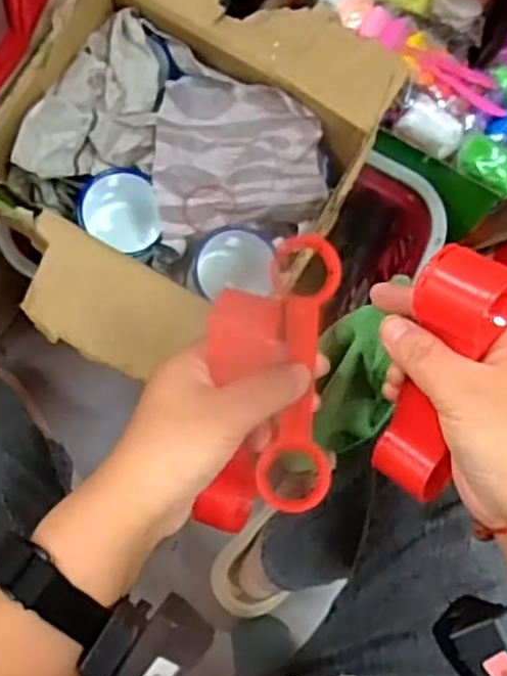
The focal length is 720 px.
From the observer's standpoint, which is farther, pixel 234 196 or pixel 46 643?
pixel 234 196

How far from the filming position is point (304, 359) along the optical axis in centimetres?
37.8

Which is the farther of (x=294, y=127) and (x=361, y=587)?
(x=294, y=127)

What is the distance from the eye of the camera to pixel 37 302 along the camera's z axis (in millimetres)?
556

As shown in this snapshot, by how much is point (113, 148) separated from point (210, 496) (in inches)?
13.71

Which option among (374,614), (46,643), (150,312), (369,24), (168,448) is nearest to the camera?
(46,643)

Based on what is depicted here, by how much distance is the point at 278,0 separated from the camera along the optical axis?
80.4 cm

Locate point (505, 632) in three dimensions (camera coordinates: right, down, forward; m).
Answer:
(0.115, 0.135, 0.321)

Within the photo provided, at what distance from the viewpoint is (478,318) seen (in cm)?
33.9

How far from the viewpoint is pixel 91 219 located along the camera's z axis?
2.213 feet

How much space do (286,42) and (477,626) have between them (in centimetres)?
47.2

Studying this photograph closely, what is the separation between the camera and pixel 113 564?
32.7cm

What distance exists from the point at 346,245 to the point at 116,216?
0.27 metres

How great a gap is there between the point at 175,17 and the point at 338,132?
16.2cm

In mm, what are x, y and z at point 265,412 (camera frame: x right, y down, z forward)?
(6, 37, 355)

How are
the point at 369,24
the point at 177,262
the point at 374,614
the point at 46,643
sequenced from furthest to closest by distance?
1. the point at 369,24
2. the point at 177,262
3. the point at 374,614
4. the point at 46,643

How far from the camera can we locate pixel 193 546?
88.5 cm

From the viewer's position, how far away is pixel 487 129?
2.481 ft

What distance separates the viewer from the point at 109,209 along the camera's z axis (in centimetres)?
67.9

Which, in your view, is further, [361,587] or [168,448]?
[361,587]

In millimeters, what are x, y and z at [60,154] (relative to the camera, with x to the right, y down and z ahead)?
(-159, -149, 603)

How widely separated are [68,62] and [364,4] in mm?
320

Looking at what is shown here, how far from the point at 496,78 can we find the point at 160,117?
353 mm
